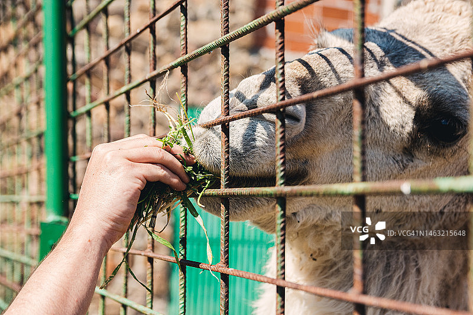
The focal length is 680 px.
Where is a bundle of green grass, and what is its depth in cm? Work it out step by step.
Location: (168, 195)
Edge pixels: (141, 283), (193, 120)
Apparent size = √((193 − 141)² + (283 − 120)²) = 171 px
True size ≈ 20.0 cm
Distance from the camera = focal length × true size / apparent size = 680 × 20.0 / 171 = 79.5 cm
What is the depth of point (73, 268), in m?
0.719
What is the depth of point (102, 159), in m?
0.767
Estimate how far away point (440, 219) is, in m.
0.976
